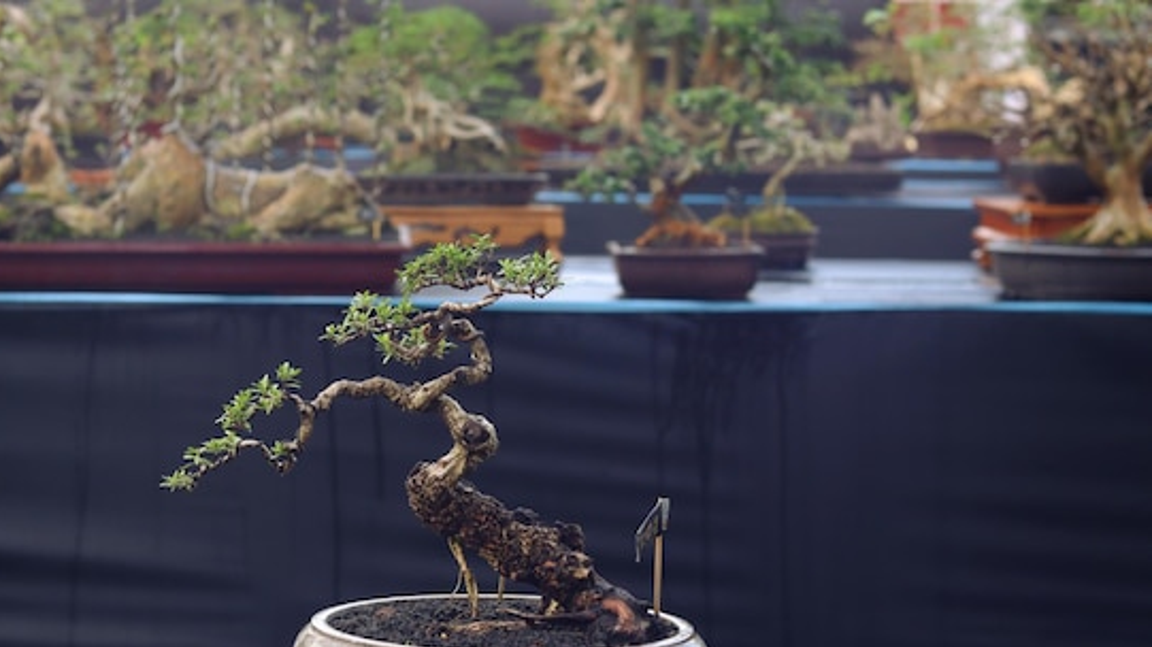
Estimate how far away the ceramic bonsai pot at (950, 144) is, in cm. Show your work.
Edge pixels: (916, 143), (994, 144)
Actual span ≈ 32.6 cm
Apparent span = √((994 − 916)² + (144 − 143)²) = 78 px
Focal length ≈ 1860 px
Depth = focal length × actual span / apparent span = 1860 × 32.6 / 78 = 777.4 cm
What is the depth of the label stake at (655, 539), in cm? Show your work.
Edge pixels: (666, 497), (654, 615)
Actual span ≈ 14.2 cm
Apparent span = √((666 − 654)² + (615 − 497)²) = 119 px
Depth = focal length × actual span / apparent span = 1860 × 14.2 / 119 = 221.9 cm
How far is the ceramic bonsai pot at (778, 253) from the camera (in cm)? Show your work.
Edge pixels: (749, 237), (816, 237)
Actual span ≈ 18.6 cm
Apparent span = 816 − 749 = 67 px
Depth = focal length × actual span / apparent span = 1860 × 18.6 / 67 = 516.4 cm
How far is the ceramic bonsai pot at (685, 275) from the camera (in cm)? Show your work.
Edge pixels: (615, 270), (759, 272)
Actual span ≈ 29.8 cm
Apparent span = √((759 − 615)² + (272 − 270)²) = 144 px
Depth = focal length × actual span / apparent span = 1860 × 29.8 / 144 = 384.9 cm
